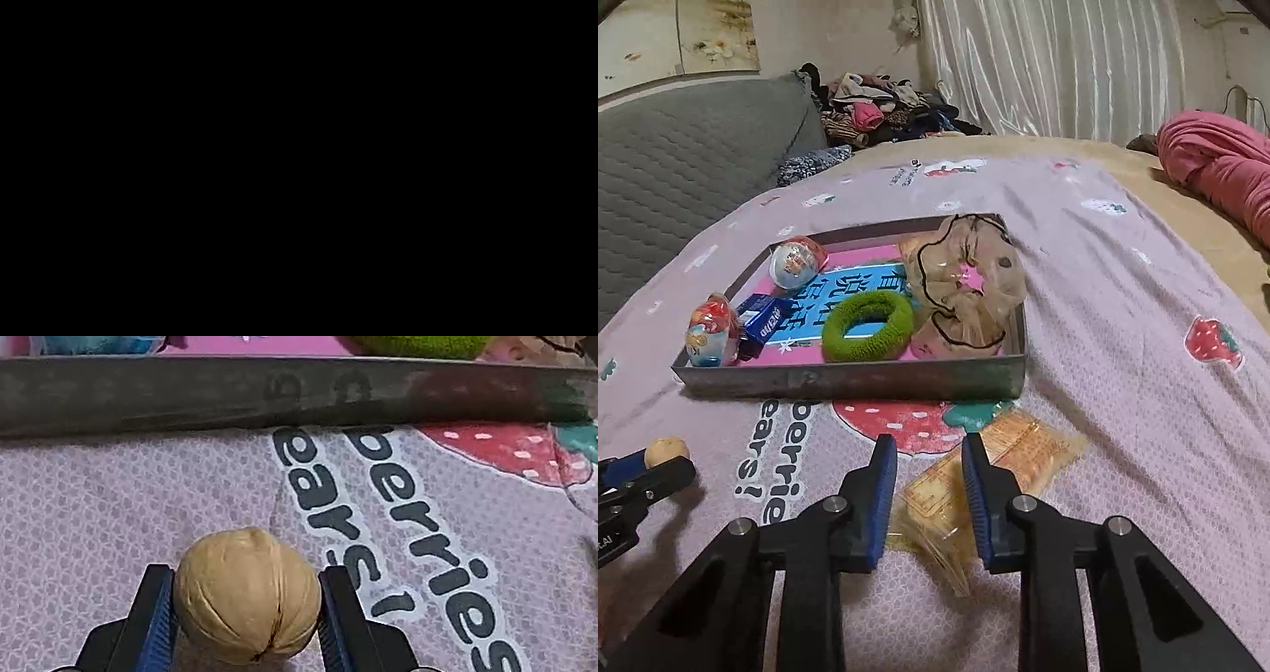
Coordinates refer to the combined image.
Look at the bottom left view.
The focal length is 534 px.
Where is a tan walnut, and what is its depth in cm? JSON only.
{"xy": [245, 596], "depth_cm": 10.1}
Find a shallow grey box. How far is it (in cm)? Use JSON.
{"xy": [286, 391], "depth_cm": 19.4}
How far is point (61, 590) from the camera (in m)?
0.14
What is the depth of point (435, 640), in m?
0.15
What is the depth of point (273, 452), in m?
0.20
